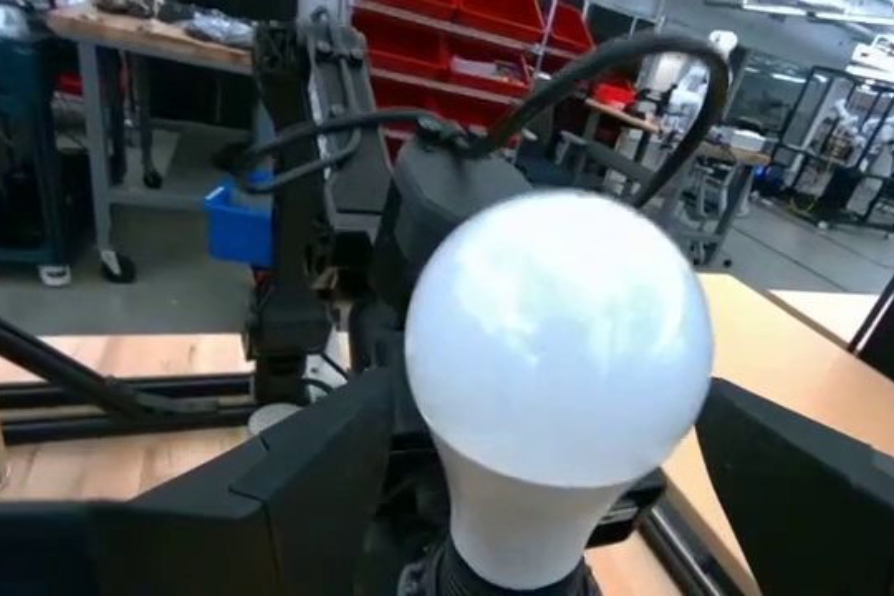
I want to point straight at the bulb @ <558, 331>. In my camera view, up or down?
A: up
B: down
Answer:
A
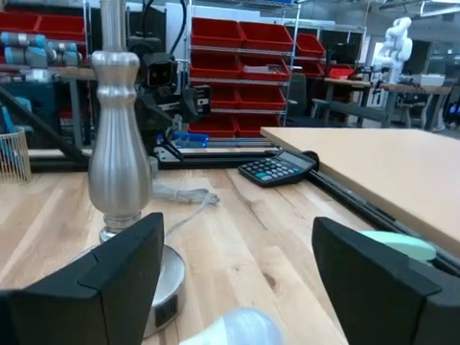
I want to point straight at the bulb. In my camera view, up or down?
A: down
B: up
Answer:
A
